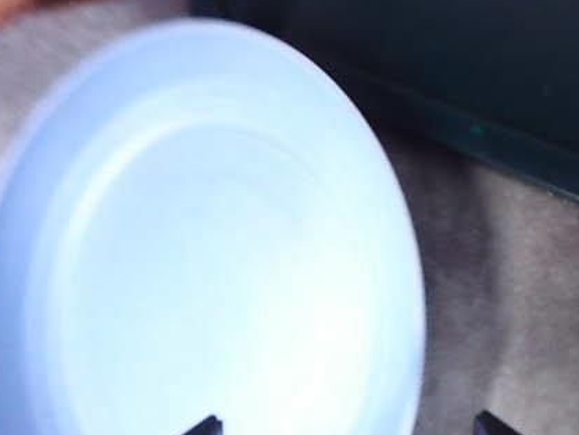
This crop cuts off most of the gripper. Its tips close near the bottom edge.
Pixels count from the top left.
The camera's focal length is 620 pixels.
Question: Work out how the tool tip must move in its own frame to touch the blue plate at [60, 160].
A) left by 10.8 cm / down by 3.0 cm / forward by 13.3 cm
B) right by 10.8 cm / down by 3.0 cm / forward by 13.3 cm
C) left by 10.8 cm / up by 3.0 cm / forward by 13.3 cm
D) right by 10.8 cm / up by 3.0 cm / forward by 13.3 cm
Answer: C)

